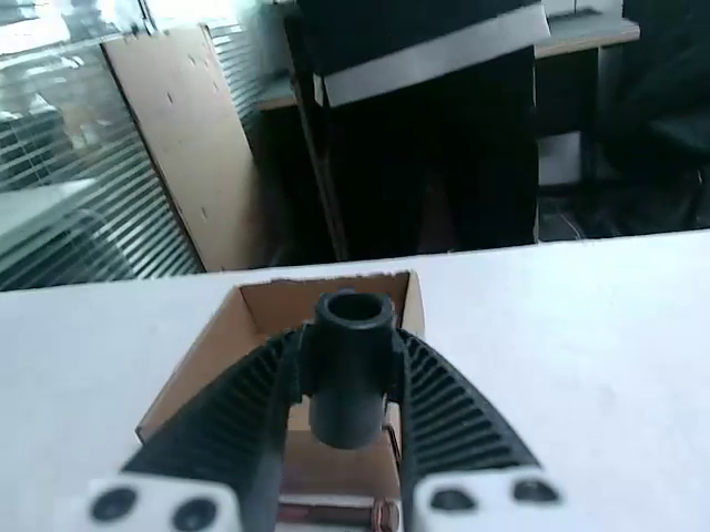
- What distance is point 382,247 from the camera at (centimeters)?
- ~103.6 centimeters
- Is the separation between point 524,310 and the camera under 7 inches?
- no
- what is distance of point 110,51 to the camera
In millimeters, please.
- ~1008 millimeters
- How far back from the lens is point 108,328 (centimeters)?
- ~50.3 centimeters
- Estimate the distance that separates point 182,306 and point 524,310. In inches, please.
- ~13.2 inches
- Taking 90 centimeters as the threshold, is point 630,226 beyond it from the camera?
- yes
